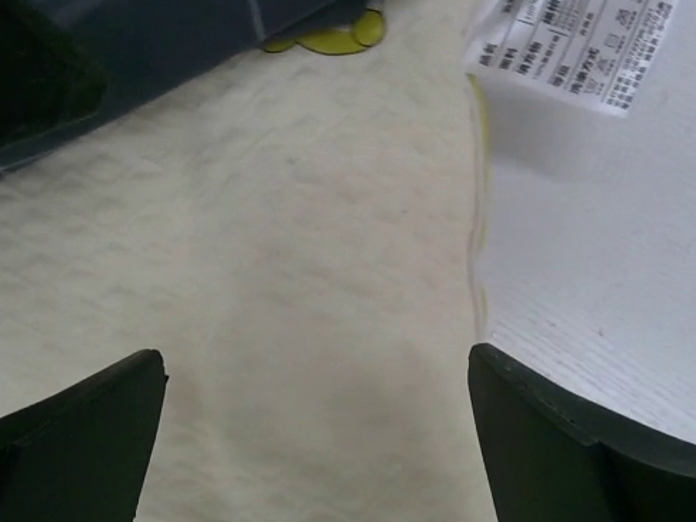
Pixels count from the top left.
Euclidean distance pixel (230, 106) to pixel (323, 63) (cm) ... 3
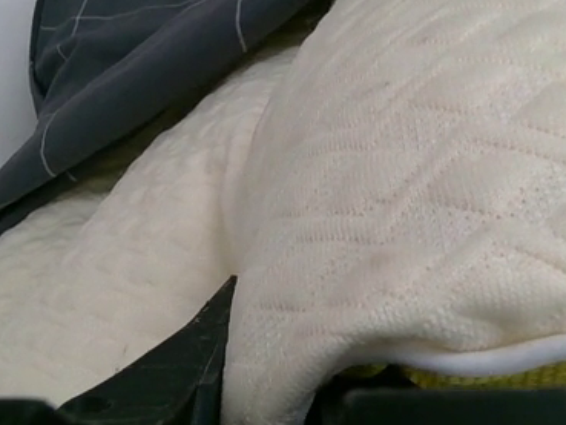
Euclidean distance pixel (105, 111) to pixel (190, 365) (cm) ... 17
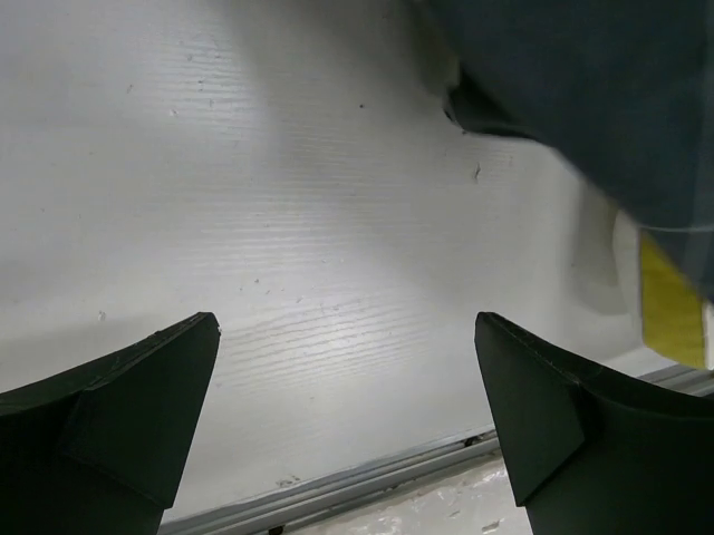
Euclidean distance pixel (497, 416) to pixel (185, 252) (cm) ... 15
